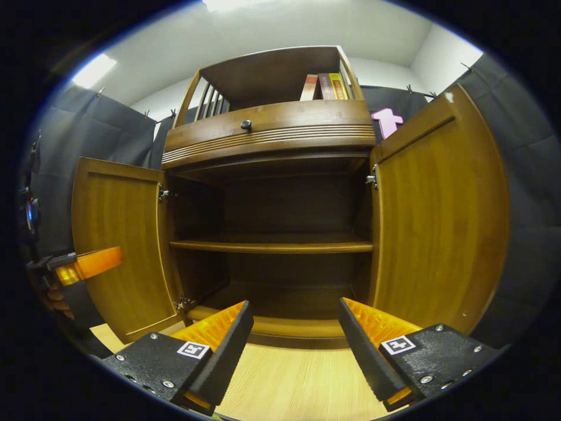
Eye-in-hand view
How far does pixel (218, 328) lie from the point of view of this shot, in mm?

97 mm from the camera.

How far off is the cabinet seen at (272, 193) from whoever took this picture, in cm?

The cabinet seen at (272, 193) sits about 78.3 cm away.

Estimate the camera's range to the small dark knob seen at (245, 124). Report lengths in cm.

Approximately 39.4 cm.

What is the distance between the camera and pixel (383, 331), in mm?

It's about 78 mm away.

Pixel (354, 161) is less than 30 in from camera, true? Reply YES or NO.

YES.

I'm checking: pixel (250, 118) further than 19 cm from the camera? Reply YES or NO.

YES.

